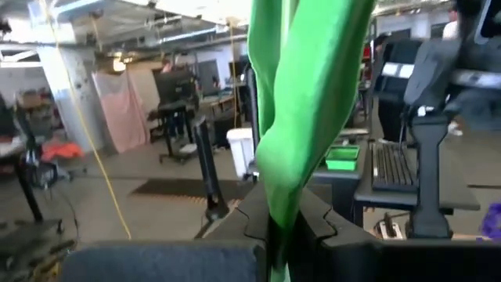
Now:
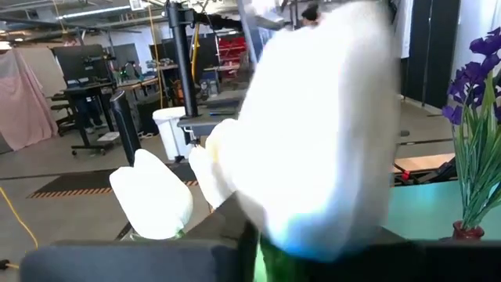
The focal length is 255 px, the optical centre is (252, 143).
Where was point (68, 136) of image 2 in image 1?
[157, 144]
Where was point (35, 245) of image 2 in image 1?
[128, 238]
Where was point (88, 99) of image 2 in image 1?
[176, 114]
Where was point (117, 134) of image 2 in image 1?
[194, 146]
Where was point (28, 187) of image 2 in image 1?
[127, 187]
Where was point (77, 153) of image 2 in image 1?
[163, 160]
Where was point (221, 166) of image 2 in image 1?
out of view
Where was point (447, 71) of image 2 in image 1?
out of view
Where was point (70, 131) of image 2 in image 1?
[159, 140]
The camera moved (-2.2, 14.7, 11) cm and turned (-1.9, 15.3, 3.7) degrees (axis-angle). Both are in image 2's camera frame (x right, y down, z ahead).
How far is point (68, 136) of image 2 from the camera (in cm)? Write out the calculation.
Same point in image 1: (157, 144)
Lens distortion: small
With the camera's turn undone = (157, 144) rotated by (1.9, -15.3, -3.7) degrees = (69, 145)
Parallax in y = 145 - 136 = 9 px, too small to triangulate
Depth by eye ~ 458.5 cm
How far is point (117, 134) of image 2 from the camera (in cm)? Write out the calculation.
Same point in image 1: (194, 146)
Lens distortion: small
With the camera's turn undone = (194, 146) rotated by (1.9, -15.3, -3.7) degrees = (116, 144)
Parallax in y = 144 - 134 = 10 px
Pixels from centre = 144 - 143 = 1 px
Depth = (focal length * move down - pixels from centre * move ahead) / parallax = (255 * 14.7 - 1 * 11) / 10 = (3748.5 - 11) / 10 = 3737.5 / 10 = 373.8 cm
